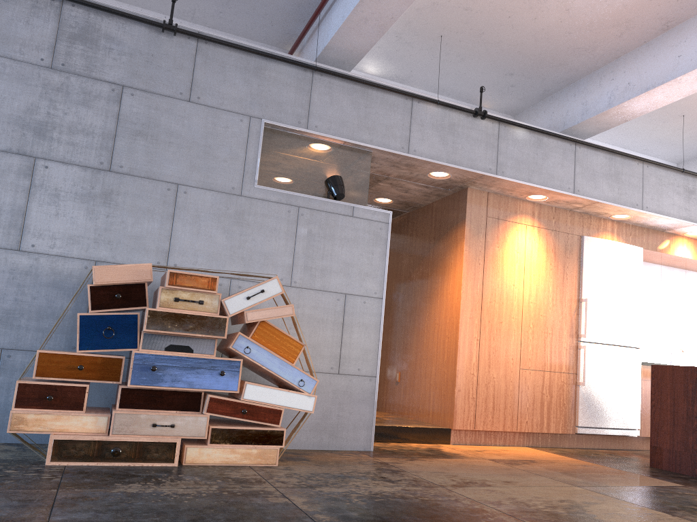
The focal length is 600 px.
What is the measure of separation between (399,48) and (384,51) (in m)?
0.18

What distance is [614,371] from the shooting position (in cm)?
700

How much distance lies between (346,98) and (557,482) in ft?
12.0

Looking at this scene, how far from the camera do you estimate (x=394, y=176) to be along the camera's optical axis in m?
6.34

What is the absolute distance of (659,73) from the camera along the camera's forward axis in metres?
5.53

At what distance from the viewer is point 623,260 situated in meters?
7.23

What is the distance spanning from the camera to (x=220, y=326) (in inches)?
159

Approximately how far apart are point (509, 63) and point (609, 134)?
7.58 feet

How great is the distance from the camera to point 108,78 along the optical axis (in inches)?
183

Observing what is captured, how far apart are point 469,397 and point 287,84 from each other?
11.7ft

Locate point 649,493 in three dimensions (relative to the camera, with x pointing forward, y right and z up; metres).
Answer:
(4.24, 1.94, -1.55)

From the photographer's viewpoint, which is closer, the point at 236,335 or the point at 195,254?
the point at 236,335

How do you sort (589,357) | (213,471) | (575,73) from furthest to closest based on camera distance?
1. (589,357)
2. (575,73)
3. (213,471)

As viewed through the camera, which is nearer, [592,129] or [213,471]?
[213,471]

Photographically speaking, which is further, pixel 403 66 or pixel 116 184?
pixel 403 66

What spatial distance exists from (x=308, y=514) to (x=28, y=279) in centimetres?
280

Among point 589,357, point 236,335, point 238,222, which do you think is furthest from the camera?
point 589,357

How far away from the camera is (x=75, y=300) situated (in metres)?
4.40

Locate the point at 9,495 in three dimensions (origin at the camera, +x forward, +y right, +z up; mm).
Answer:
(2779, -1679, -1023)

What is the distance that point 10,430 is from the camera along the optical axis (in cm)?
353

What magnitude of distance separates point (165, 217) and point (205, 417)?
5.49 feet

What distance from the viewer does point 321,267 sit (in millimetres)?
5207

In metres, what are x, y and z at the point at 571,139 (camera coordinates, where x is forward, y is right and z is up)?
(6.40, 2.09, 1.43)
